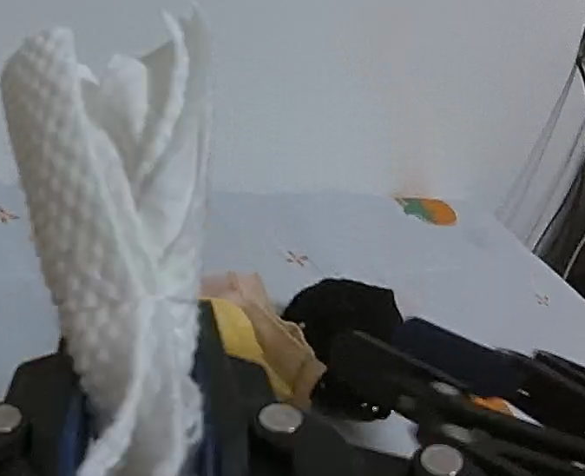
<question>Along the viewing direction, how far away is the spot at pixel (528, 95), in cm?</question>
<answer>I'd estimate 63.9 cm.</answer>
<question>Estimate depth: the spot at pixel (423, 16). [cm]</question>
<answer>I'd estimate 46.4 cm.</answer>
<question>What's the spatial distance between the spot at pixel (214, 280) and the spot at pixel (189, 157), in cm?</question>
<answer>About 20.7 cm, straight-line.</answer>
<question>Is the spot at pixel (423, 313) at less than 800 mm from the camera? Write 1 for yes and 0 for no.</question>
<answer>1</answer>
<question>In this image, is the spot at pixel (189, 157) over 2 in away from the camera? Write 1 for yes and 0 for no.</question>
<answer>1</answer>
